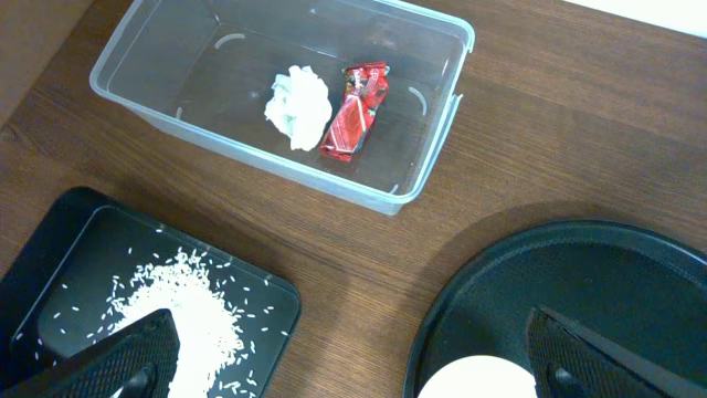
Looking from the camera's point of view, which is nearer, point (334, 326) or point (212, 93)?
point (334, 326)

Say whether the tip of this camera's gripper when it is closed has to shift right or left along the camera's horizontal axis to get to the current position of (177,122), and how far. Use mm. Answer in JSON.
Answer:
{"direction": "left", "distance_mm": 151}

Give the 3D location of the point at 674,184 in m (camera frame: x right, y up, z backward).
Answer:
(0.344, 0.017, -0.380)

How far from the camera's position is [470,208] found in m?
0.380

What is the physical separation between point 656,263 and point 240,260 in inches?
16.33

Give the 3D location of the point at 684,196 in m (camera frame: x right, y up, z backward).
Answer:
(0.351, 0.004, -0.376)

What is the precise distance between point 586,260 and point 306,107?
0.323m

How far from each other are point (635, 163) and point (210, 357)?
48.8 centimetres

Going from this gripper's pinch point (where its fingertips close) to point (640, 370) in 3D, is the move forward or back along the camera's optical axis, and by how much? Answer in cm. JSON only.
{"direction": "back", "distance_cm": 3.4}

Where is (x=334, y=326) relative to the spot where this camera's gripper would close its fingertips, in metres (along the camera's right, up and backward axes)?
(-0.018, -0.090, -0.254)

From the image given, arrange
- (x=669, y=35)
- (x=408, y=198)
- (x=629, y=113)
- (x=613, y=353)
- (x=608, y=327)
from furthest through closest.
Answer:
(x=669, y=35) > (x=629, y=113) > (x=608, y=327) > (x=408, y=198) > (x=613, y=353)

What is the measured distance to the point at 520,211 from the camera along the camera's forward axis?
1.236 feet

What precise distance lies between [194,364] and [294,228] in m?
0.160

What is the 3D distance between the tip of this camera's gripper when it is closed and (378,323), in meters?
0.269

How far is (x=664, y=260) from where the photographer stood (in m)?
0.351

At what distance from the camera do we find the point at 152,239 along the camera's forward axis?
0.375 metres

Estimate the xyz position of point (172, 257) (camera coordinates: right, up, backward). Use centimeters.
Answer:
(-18.7, -5.9, -36.9)

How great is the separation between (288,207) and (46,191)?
27.8 centimetres

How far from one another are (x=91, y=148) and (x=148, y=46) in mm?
145

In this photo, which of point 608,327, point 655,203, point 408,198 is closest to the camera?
point 408,198

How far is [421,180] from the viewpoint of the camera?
28.3 centimetres

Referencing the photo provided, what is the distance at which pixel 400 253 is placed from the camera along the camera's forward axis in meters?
0.368

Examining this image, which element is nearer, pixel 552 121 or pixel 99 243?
pixel 99 243

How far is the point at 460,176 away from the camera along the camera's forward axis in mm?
390

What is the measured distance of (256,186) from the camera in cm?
39.4

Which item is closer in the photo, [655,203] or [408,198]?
[408,198]

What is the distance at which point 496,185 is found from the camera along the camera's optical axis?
38.6cm
